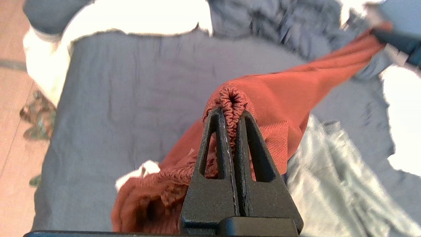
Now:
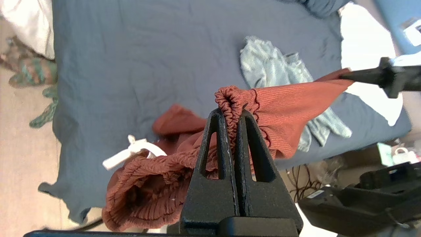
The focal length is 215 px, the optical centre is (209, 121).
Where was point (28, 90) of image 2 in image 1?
[40, 143]
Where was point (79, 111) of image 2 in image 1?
[60, 191]
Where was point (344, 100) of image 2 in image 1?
[402, 182]
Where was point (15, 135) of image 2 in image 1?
[11, 194]
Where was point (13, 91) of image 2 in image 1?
[24, 144]
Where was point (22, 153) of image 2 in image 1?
[11, 217]
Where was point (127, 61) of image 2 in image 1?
[133, 128]
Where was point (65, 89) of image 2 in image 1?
[52, 160]
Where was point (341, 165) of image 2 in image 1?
out of view
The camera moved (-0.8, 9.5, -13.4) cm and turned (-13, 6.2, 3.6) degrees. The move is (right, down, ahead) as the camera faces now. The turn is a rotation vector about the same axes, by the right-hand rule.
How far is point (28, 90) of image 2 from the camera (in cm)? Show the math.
Same point in image 1: (40, 143)
Lens distortion: small
Corrected for the turn = (40, 143) rotated by (13, -6.2, -3.6) degrees = (0, 106)
Disparity in x = 0 − 28 = -28 px
Pixels from centre = 0 − 209 = -209 px
Depth = (focal length × move right − pixels from centre × move ahead) / disparity = (215 × (-0.8) − (-209) × (-13.4)) / (-28) = (-172 − 2800.6) / (-28) = -2972.6 / (-28) = 106.2 cm
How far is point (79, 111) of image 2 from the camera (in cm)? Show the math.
Same point in image 1: (60, 191)
Lens distortion: small
Corrected for the turn = (60, 191) rotated by (13, -6.2, -3.6) degrees = (36, 153)
Disparity in x = 36 − 79 = -43 px
Pixels from centre = 36 − 209 = -173 px
Depth = (focal length × move right − pixels from centre × move ahead) / disparity = (215 × (-0.8) − (-173) × (-13.4)) / (-43) = (-172 − 2318.2) / (-43) = -2490.2 / (-43) = 57.9 cm
